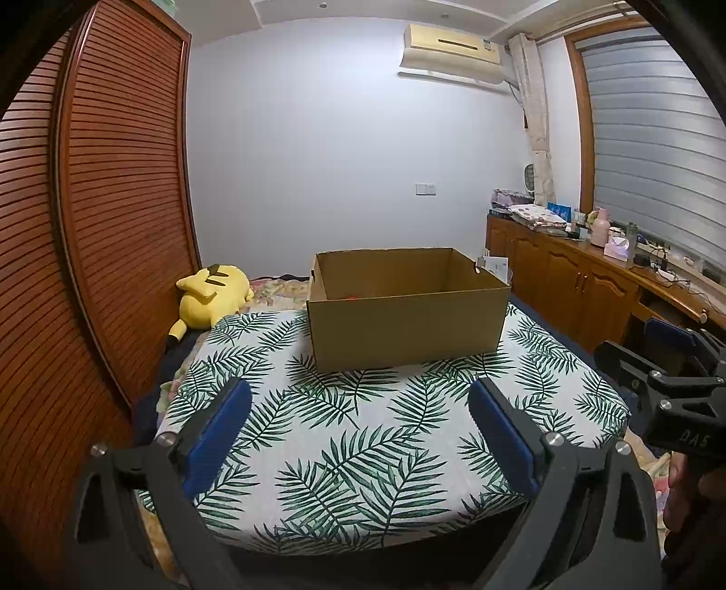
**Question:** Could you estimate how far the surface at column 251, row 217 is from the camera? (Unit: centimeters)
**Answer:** 198.2

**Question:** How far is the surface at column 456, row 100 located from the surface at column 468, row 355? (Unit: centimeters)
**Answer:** 224.7

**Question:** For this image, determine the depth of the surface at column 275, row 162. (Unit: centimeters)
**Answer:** 182.4

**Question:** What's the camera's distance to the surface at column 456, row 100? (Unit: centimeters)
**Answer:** 173.3

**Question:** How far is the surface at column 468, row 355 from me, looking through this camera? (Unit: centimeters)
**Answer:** 42.6

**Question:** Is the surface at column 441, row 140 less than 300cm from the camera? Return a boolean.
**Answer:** true

